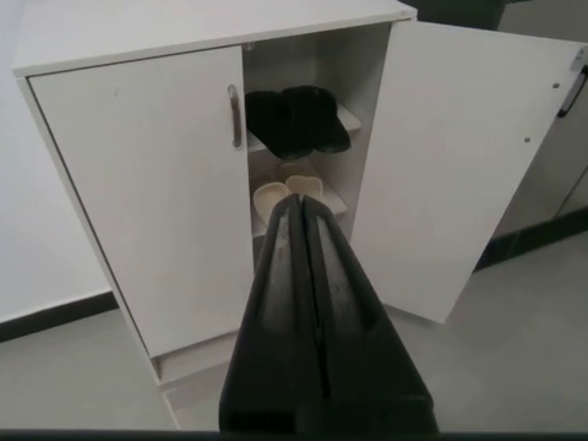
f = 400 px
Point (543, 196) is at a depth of 119.1 centimetres.
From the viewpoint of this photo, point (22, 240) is 87.3 centimetres away.
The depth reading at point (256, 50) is 82.1 centimetres.
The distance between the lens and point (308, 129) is 72.2 centimetres.
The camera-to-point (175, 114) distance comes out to 52.1 centimetres.
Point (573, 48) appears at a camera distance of 52.9 centimetres.
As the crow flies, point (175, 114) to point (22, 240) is 61.1 centimetres.
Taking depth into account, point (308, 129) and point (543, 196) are 83.6 centimetres apart.
